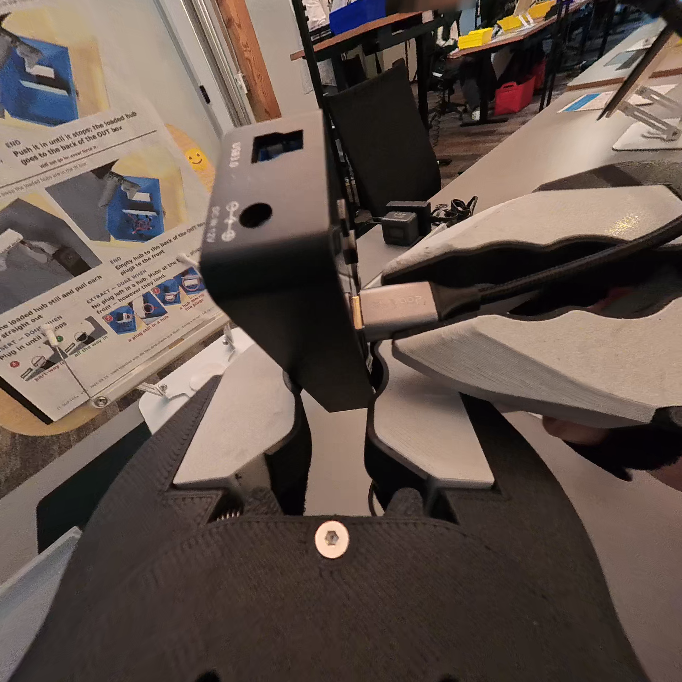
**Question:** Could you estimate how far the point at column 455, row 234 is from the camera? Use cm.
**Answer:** 8.2

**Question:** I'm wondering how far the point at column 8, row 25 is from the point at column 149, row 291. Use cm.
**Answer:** 24.2

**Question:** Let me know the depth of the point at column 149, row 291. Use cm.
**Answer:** 33.8

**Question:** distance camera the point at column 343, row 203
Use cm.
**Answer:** 6.9

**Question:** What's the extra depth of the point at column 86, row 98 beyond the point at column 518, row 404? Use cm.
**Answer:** 21.2

